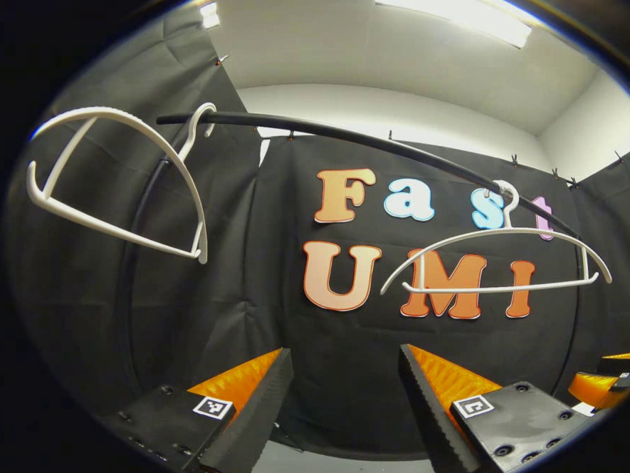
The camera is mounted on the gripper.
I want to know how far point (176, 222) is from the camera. 641 mm
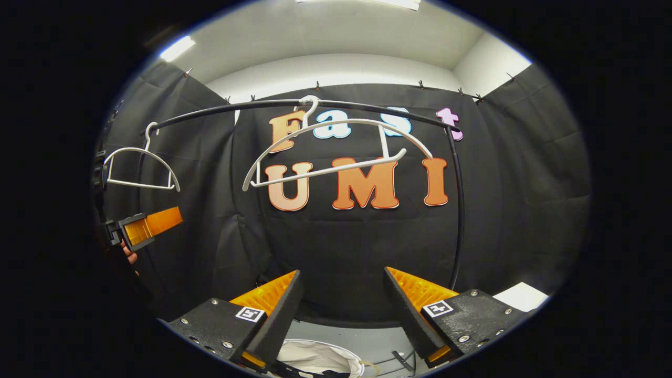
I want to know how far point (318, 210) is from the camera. 994 mm
